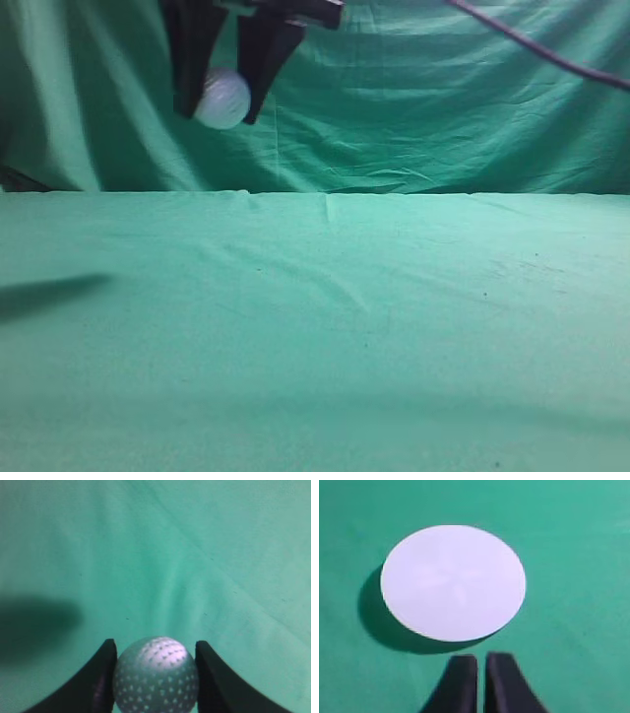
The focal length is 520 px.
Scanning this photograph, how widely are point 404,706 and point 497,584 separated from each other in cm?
12.2

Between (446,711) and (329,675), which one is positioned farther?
(329,675)

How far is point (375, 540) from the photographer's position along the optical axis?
1.538 ft

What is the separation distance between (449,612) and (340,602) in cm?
9.4

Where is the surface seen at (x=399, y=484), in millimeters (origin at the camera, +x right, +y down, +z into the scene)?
(-76, -113, 515)

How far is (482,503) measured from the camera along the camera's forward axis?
48.9cm

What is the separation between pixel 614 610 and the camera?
40.3 centimetres

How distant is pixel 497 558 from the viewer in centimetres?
43.8

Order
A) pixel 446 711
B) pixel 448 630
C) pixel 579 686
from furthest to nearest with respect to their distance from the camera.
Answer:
pixel 448 630 → pixel 579 686 → pixel 446 711

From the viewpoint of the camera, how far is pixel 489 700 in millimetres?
99

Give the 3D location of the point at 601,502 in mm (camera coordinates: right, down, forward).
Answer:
(118, -88, 477)

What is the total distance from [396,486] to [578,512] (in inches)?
7.17

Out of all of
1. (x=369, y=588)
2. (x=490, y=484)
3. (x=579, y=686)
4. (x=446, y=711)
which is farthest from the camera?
(x=490, y=484)

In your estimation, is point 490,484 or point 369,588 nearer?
point 369,588

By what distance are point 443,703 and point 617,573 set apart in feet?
1.164

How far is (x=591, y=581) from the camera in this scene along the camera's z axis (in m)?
0.422

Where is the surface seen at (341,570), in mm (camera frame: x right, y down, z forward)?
(-116, -23, 449)

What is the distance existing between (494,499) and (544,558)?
8.9cm

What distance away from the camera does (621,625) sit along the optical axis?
1.295ft

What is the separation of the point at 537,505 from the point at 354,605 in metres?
0.191

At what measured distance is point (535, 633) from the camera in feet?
1.301

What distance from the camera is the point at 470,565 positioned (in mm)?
434

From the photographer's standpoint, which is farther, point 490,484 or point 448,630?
point 490,484
